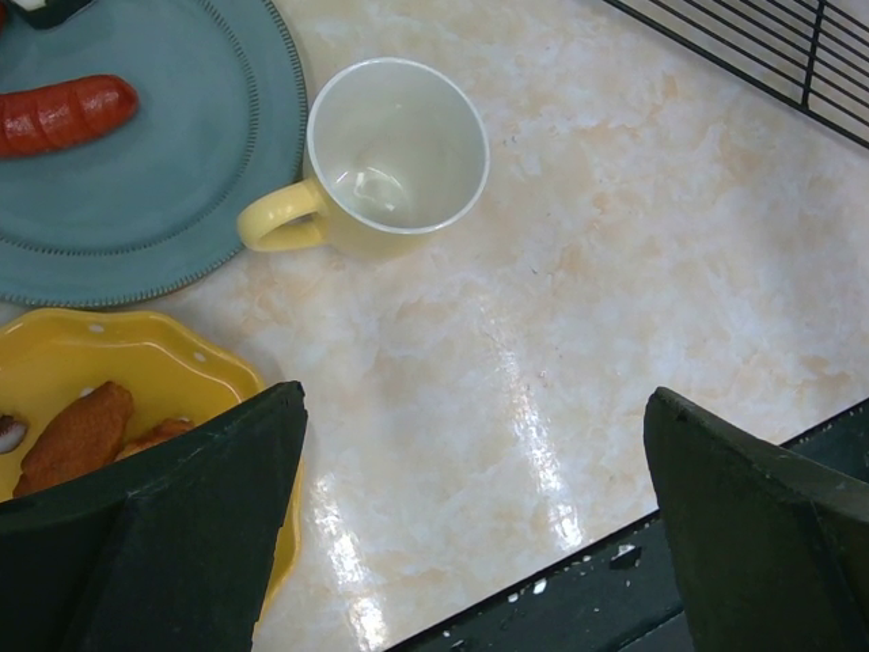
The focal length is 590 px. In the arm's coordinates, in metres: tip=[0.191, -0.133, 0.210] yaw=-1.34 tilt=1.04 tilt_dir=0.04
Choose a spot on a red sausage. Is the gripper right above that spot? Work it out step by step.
Red sausage: at (29, 122)
Spot straight below the gripper: (363, 406)
Error right in the image ≈ -0.166 m
Error up in the image ≈ 0.130 m
Image right, in the arm's axes = (cos(yaw), sin(yaw)) = (cos(-1.34), sin(-1.34)) = (0.229, -0.973)
Image up, in the arm's axes = (-sin(yaw), cos(yaw)) = (0.973, 0.229)
Move = error right * image right + error up * image up = -0.166 * (0.229, -0.973) + 0.130 * (0.973, 0.229) = (0.088, 0.191) m
New position = tip + move = (0.191, -0.133) + (0.088, 0.191) = (0.279, 0.058) m
Distance to move = sqrt(0.088^2 + 0.191^2) = 0.210 m
Lined up (within 0.02 m)? 0.210 >= 0.02, so no
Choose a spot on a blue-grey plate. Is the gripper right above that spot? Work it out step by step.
Blue-grey plate: at (84, 227)
Spot straight below the gripper: (363, 406)
Error right in the image ≈ -0.146 m
Error up in the image ≈ 0.089 m
Image right, in the arm's axes = (cos(yaw), sin(yaw)) = (cos(-1.34), sin(-1.34)) = (0.229, -0.973)
Image up, in the arm's axes = (-sin(yaw), cos(yaw)) = (0.973, 0.229)
Move = error right * image right + error up * image up = -0.146 * (0.229, -0.973) + 0.089 * (0.973, 0.229) = (0.053, 0.162) m
New position = tip + move = (0.191, -0.133) + (0.053, 0.162) = (0.244, 0.029) m
Distance to move = sqrt(0.053^2 + 0.162^2) = 0.170 m
Lined up (within 0.02 m)? 0.170 >= 0.02, so no
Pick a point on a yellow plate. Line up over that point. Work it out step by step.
Yellow plate: at (16, 372)
Spot straight below the gripper: (363, 406)
Error right in the image ≈ -0.169 m
Error up in the image ≈ 0.015 m
Image right, in the arm's axes = (cos(yaw), sin(yaw)) = (cos(-1.34), sin(-1.34)) = (0.229, -0.973)
Image up, in the arm's axes = (-sin(yaw), cos(yaw)) = (0.973, 0.229)
Move = error right * image right + error up * image up = -0.169 * (0.229, -0.973) + 0.015 * (0.973, 0.229) = (-0.024, 0.168) m
New position = tip + move = (0.191, -0.133) + (-0.024, 0.168) = (0.167, 0.035) m
Distance to move = sqrt((-0.024)^2 + 0.168^2) = 0.170 m
Lined up already (within 0.02 m)? 0.170 >= 0.02, so no
